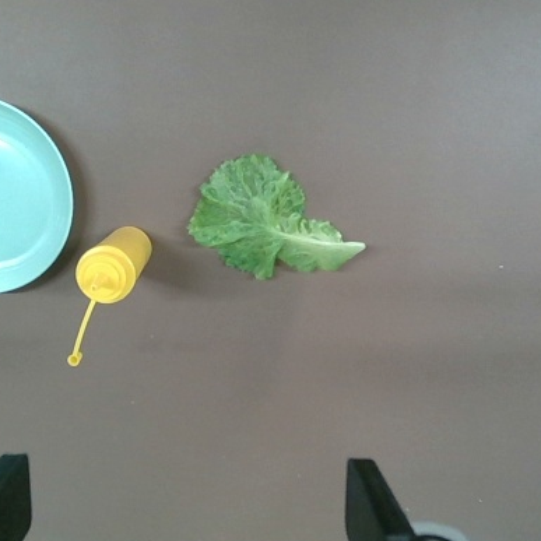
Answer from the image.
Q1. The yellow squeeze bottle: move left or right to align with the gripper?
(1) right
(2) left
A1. (1) right

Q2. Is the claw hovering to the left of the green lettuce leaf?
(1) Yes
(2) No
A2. (1) Yes

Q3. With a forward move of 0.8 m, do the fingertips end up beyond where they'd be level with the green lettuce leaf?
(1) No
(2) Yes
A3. (2) Yes

